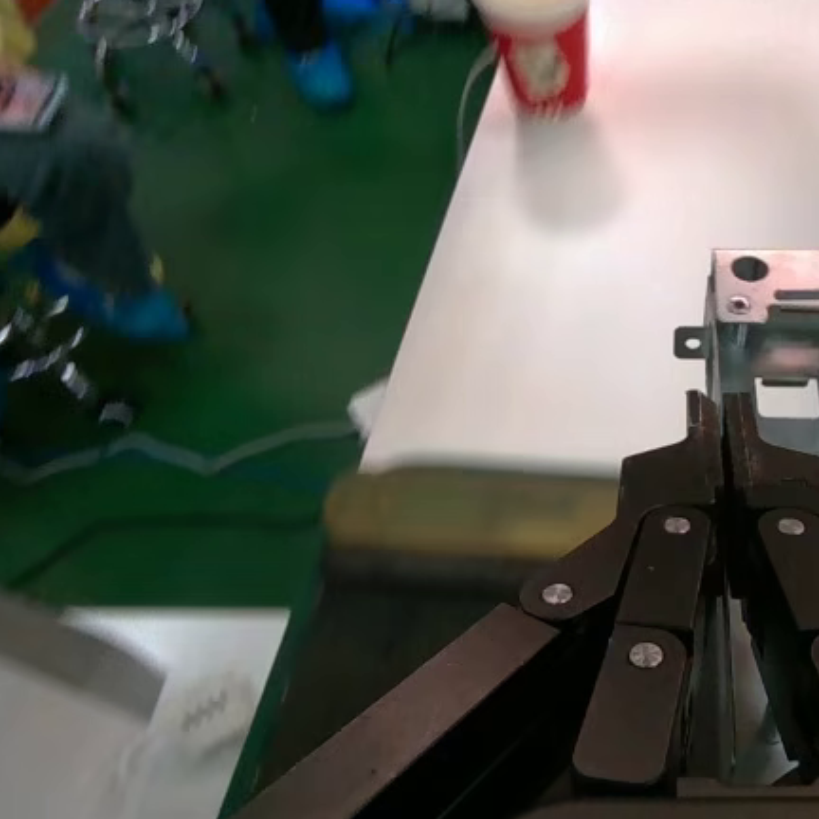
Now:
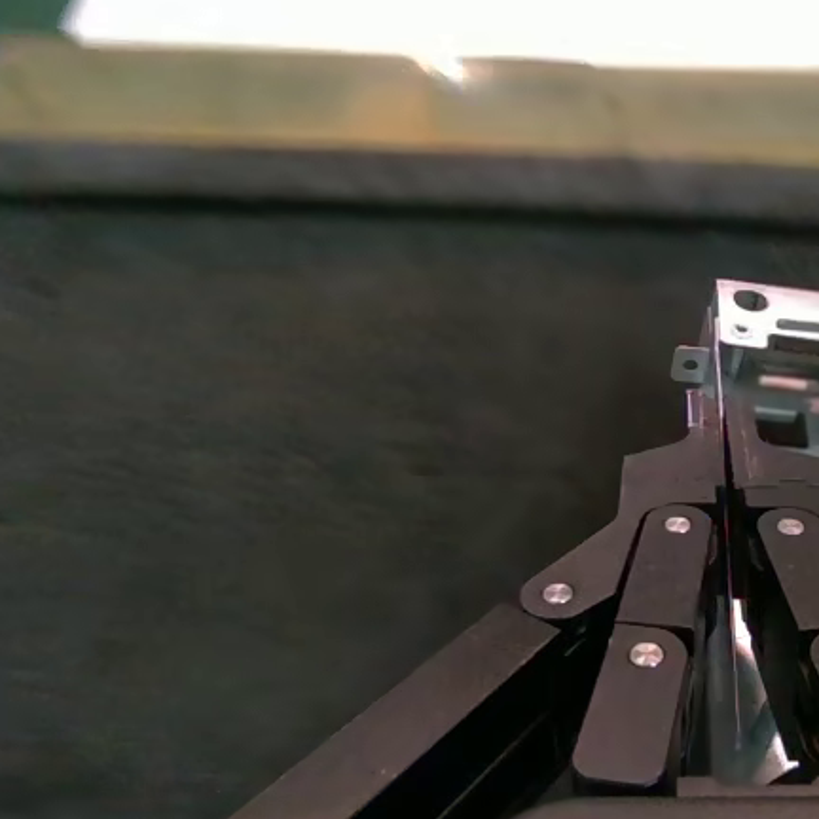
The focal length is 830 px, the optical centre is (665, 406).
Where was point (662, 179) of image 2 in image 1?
hidden
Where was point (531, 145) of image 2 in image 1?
hidden
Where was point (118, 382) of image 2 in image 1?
hidden
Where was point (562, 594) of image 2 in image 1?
on the gripper
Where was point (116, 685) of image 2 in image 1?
out of view
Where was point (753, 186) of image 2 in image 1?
out of view
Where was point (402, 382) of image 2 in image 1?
hidden
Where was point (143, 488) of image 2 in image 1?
hidden
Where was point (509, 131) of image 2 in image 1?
hidden
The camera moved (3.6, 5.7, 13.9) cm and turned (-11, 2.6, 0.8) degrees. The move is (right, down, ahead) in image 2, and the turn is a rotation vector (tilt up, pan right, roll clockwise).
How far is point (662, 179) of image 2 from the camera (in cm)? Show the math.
Match in image 1: hidden, so can't triangulate
Estimated depth ~ 25.3 cm
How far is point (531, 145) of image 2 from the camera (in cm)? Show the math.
Match in image 1: hidden, so can't triangulate
Estimated depth ~ 25.8 cm
